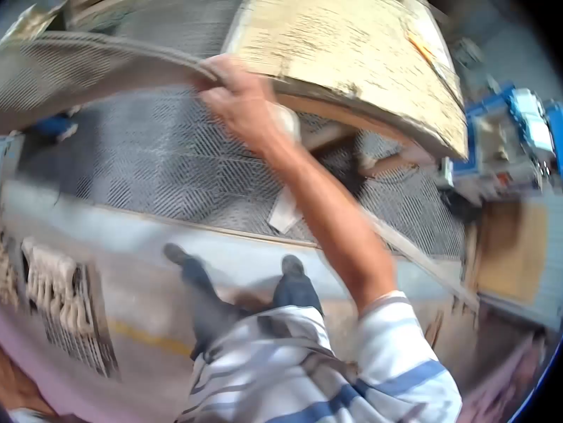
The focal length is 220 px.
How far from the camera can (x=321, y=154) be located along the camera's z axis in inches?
50.12

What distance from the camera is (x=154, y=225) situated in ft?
3.676

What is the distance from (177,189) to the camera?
115.5 centimetres

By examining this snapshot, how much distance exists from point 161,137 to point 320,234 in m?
1.285

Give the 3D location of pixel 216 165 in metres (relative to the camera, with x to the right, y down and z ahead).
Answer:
(-0.368, -0.268, 1.182)

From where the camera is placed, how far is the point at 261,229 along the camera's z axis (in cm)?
123.2

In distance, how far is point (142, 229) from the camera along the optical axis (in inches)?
43.20

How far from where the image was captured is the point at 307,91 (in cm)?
47.6

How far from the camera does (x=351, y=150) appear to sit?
1275mm

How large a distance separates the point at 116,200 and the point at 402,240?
192.6 centimetres

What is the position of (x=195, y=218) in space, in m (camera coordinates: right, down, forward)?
(-0.495, 0.040, 1.181)

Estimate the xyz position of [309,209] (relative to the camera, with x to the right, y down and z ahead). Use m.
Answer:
(0.032, -0.002, 0.248)

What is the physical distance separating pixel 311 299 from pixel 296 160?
0.513m

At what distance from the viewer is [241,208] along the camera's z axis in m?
1.212

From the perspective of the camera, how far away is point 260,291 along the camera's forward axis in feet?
2.957
